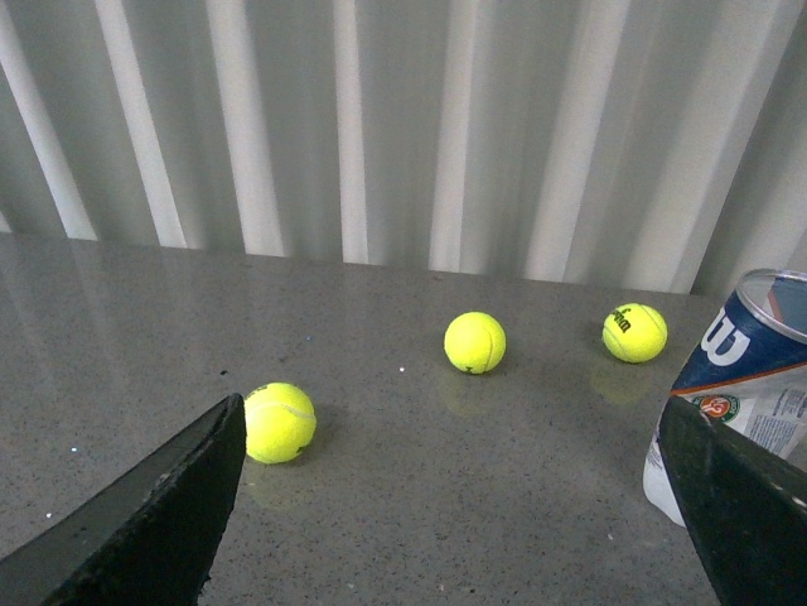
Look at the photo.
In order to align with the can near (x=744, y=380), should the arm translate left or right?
The answer is right.
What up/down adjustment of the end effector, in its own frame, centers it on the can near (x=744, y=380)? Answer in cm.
The gripper should go 13.0 cm down.
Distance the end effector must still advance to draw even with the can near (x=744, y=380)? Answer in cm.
Around 17.8 cm forward.
